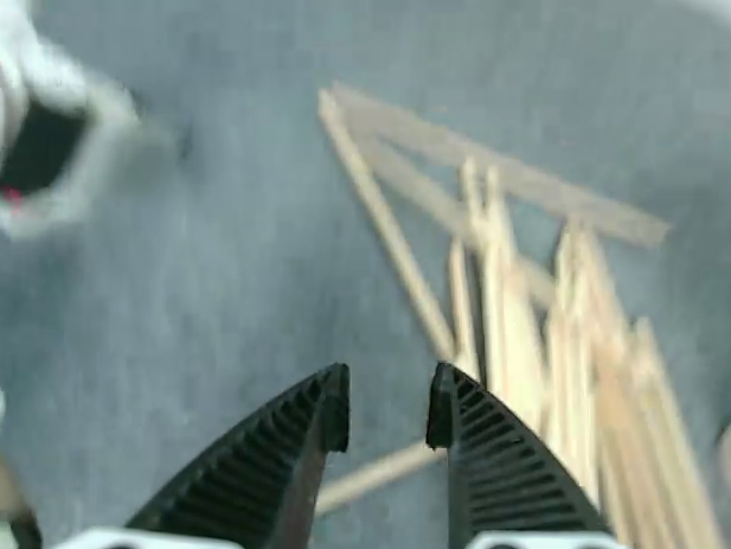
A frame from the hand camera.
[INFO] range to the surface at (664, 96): 332 millimetres
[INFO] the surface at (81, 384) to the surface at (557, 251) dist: 214 millimetres
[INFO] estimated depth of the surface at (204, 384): 214 millimetres
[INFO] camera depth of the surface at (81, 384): 212 millimetres
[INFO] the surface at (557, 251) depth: 255 millimetres
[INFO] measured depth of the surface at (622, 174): 289 millimetres
